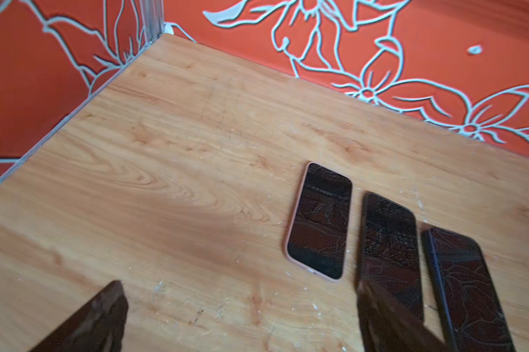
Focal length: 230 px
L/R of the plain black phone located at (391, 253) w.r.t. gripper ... Right.
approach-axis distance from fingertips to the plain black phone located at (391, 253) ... 5.9 inches.
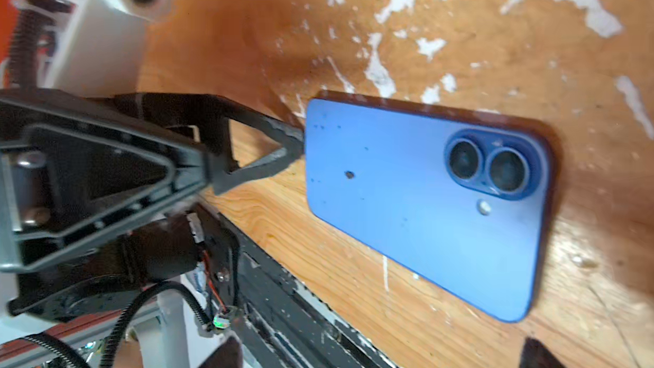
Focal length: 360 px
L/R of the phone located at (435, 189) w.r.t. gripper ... Right.
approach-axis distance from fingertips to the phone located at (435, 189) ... 2.8 inches.
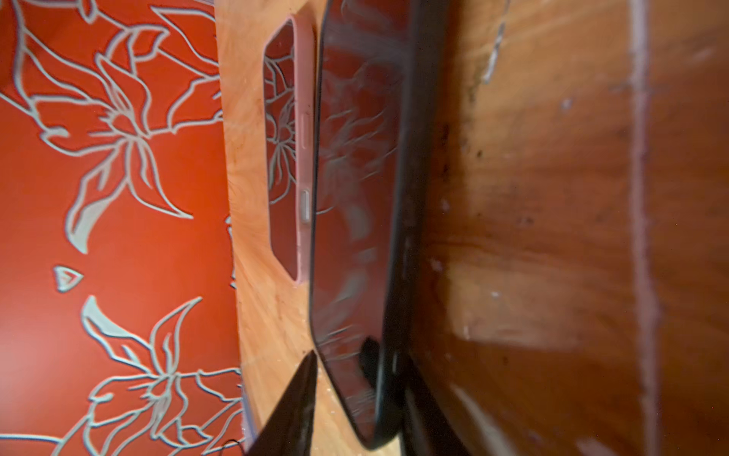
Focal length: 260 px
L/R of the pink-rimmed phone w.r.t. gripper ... Left.
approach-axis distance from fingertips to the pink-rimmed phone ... 4.1 inches.
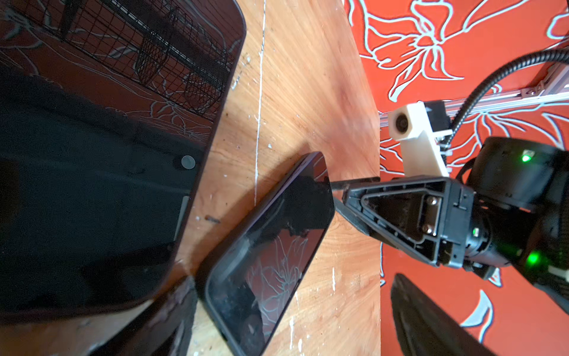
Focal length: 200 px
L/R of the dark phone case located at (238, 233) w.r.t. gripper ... Left.
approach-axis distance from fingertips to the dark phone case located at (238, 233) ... 1.1 inches.
